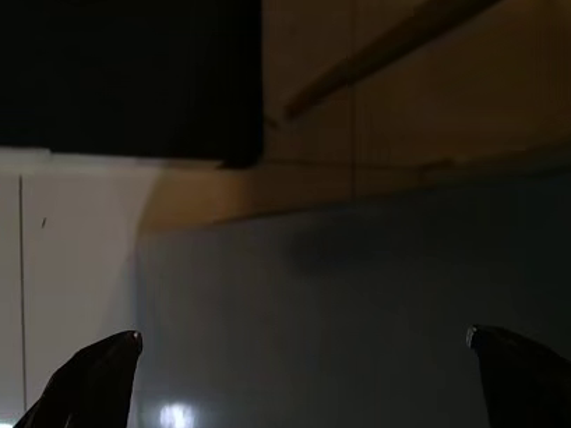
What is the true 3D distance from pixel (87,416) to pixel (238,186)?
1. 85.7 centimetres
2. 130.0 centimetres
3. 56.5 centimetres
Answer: 1
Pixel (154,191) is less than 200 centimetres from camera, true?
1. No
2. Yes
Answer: 2
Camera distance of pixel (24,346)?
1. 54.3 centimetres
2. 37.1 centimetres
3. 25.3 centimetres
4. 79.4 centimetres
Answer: 4
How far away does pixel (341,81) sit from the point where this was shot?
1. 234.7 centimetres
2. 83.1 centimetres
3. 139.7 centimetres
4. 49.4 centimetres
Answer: 2
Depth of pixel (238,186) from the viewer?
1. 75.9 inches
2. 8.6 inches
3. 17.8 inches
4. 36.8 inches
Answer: 4
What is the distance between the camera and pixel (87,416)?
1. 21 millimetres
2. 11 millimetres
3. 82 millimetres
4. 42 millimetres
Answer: 3
